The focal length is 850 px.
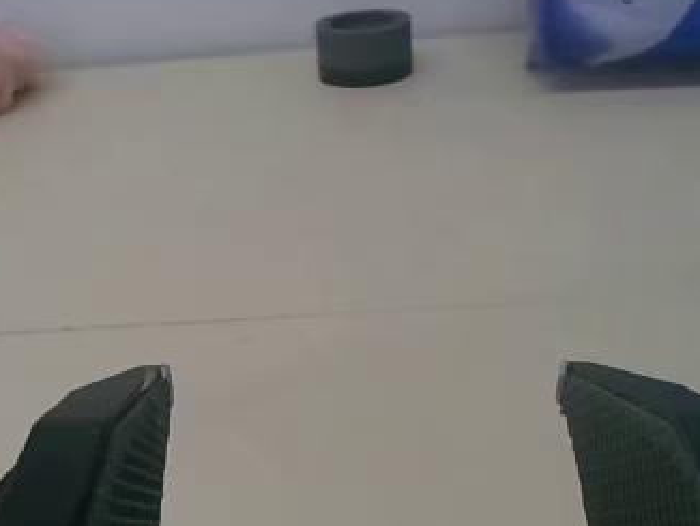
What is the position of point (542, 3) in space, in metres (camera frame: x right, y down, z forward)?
(0.107, -0.146, 0.493)

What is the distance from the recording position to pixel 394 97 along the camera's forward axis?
0.538m

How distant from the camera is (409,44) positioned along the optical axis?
573 millimetres

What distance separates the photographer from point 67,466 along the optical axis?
7.0 cm

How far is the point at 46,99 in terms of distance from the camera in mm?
600

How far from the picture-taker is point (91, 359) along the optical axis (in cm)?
30.0

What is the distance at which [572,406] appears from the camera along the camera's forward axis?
0.335ft

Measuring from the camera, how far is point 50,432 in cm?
7.5

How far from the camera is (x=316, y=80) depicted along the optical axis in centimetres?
58.1

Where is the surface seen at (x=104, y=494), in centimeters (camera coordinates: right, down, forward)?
(-2.1, 2.0, 7.0)

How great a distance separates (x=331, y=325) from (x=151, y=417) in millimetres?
220

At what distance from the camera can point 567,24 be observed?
0.493 m

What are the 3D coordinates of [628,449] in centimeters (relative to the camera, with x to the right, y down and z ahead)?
(2.8, 1.9, 8.5)
